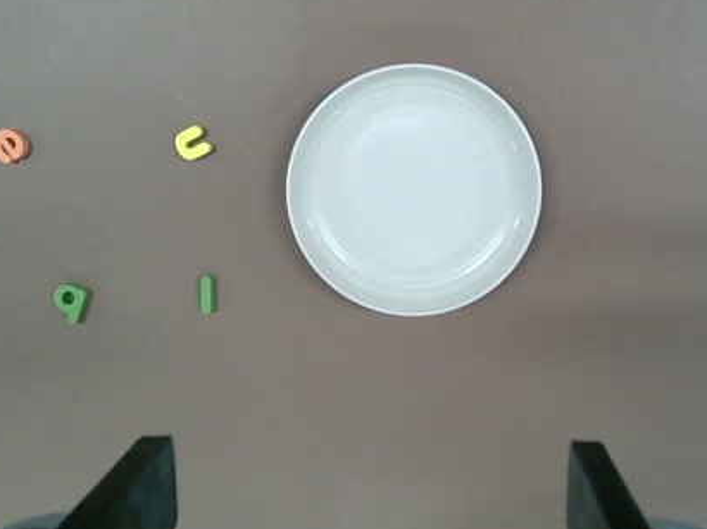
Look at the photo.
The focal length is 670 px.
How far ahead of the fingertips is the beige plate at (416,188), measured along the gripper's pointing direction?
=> 380 mm.
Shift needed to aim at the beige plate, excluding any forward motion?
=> 10 mm to the right, 36 mm up.
